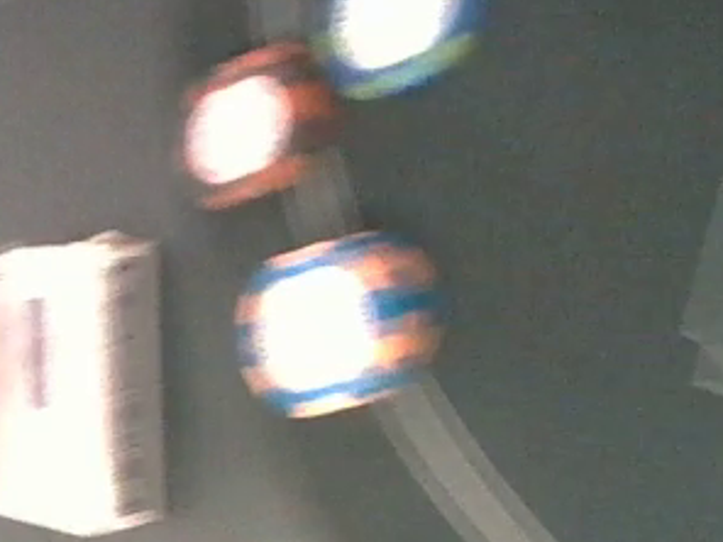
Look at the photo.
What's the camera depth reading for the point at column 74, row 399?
301 millimeters
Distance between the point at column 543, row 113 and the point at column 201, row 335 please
129 millimeters
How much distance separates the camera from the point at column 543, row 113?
207 millimeters
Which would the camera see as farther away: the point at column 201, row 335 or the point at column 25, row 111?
The point at column 25, row 111
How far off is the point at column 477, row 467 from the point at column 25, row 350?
174 millimeters
